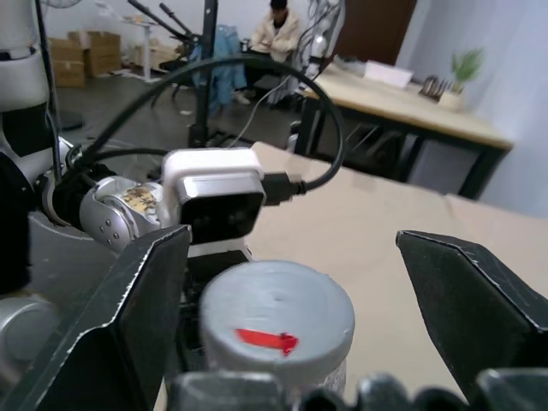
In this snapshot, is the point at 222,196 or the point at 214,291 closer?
the point at 214,291

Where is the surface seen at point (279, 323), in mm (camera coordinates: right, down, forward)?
(3, 33, 95)

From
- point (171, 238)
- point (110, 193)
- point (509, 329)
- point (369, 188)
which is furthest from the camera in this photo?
point (369, 188)

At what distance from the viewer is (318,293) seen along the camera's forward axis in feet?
0.350

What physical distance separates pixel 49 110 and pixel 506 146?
117.6 cm

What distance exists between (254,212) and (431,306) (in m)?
0.098

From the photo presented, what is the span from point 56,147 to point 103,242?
10.6 cm

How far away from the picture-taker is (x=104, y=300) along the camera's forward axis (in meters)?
0.062

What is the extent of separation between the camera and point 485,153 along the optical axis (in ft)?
3.441

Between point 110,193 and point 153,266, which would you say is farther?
point 110,193

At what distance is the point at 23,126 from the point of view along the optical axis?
276mm

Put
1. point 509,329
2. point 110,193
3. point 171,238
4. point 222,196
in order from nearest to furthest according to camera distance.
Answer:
point 509,329 → point 171,238 → point 222,196 → point 110,193

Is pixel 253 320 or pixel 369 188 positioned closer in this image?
pixel 253 320

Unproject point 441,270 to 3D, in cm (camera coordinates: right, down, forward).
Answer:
(4.2, 1.6, 8.2)

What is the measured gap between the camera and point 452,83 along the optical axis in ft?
3.939

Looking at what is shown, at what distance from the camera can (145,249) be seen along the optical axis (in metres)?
0.076

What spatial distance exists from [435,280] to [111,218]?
23.8cm

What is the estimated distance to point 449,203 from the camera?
2.091 ft

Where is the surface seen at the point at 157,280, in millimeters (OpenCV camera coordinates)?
(-25, 16, 74)

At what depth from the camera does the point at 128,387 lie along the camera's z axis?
0.062 m

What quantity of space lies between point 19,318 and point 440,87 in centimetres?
143.3

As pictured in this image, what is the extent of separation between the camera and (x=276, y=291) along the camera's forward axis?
0.105 metres
